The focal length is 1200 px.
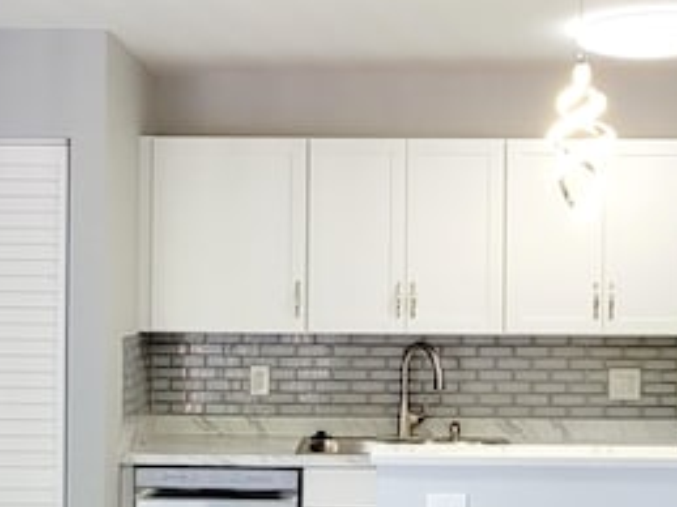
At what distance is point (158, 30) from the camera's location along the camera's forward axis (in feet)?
13.6

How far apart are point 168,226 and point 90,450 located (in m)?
0.98

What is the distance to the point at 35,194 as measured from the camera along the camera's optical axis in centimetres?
409

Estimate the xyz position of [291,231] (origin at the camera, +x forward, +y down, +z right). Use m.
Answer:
(4.62, -0.09, -0.18)

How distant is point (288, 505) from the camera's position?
4.36m

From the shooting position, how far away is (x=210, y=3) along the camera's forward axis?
377 cm

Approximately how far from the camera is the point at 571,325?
4.55m

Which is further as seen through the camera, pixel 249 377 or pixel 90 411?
pixel 249 377

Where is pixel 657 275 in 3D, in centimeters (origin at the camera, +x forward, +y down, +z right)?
(451, 8, 121)

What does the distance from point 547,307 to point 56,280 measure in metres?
1.82

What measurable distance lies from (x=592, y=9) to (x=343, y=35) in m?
0.94

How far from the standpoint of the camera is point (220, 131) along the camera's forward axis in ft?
16.3

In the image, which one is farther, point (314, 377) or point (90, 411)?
point (314, 377)

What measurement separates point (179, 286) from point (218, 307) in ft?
0.56

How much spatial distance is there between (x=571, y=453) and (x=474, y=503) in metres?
0.21

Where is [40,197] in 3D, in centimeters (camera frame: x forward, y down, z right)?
(409, -19, -100)

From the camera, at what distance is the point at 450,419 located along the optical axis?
4.87 m

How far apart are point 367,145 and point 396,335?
814 millimetres

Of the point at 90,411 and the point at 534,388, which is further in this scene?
the point at 534,388

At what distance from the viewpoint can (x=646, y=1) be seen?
359 centimetres

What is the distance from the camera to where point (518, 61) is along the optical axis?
4647 mm
